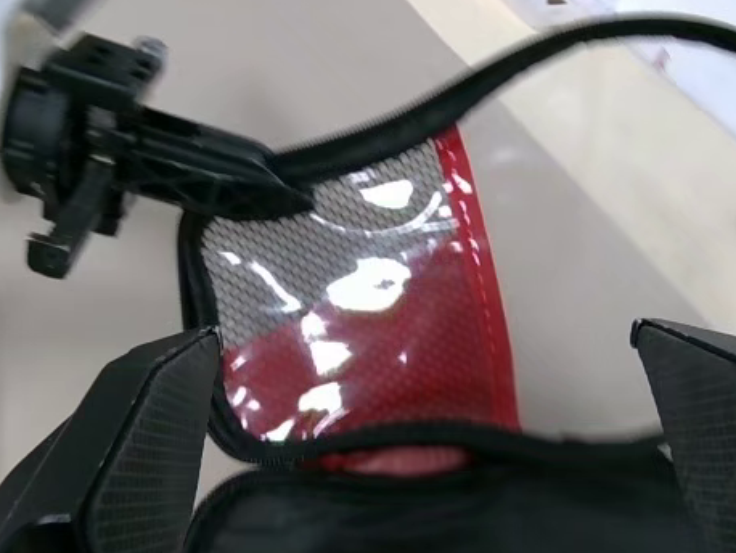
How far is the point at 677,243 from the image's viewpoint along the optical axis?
0.48m

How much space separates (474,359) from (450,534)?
83mm

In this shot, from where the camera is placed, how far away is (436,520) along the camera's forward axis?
0.30m

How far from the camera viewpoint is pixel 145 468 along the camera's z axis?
0.237 feet

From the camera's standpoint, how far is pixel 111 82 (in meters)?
0.23

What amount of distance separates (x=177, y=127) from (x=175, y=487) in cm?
19.8

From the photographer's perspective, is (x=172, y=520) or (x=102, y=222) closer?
(x=172, y=520)

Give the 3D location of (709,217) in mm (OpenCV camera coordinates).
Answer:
(273, -47, 511)

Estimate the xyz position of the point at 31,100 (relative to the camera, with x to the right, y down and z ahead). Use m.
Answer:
(-0.121, -0.063, 0.227)

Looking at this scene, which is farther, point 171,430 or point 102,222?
point 102,222

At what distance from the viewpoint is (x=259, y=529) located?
284 millimetres

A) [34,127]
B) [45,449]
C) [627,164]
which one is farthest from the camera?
[627,164]

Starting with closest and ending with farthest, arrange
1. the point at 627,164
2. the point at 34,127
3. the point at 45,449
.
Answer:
the point at 45,449 → the point at 34,127 → the point at 627,164

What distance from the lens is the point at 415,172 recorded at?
282mm

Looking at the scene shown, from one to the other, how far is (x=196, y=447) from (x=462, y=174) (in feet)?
0.70

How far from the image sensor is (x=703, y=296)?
1.469 feet

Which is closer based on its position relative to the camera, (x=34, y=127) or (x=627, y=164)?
(x=34, y=127)

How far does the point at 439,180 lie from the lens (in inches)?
11.14

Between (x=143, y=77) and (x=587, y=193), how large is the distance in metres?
0.36

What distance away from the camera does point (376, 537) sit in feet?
0.96

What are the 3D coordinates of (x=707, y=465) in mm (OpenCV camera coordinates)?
(46, 26, 86)

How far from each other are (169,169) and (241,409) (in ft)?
0.37

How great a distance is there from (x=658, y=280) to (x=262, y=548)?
1.065 ft
